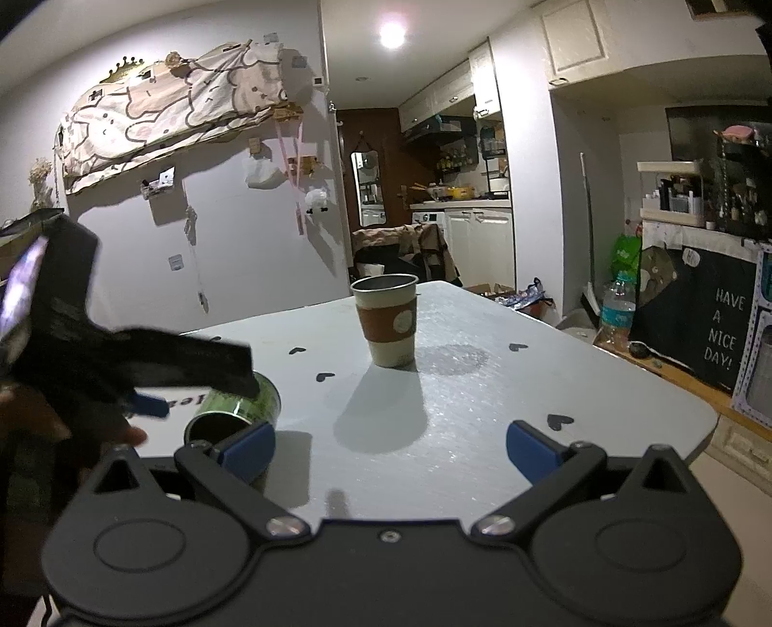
**Question:** If the two were slid sideways, each keeping its distance from the camera, until they overlapped in the picture, which of the green cup @ 237,417 or the sleeved paper cup @ 389,326 would be on top?
**Answer:** the green cup

**Question:** After swapping the positions of the sleeved paper cup @ 389,326 and the green cup @ 237,417 in an editor, which side of the sleeved paper cup @ 389,326 is the green cup @ 237,417 on, right or left?
**Answer:** right

**Question:** Would choosing the sleeved paper cup @ 389,326 be an error if the request was for whichever of the sleeved paper cup @ 389,326 and the green cup @ 237,417 is further left in the image?
**Answer:** yes

**Question:** Is the claim 'the sleeved paper cup @ 389,326 is nearer the camera than the green cup @ 237,417' true?
**Answer:** no

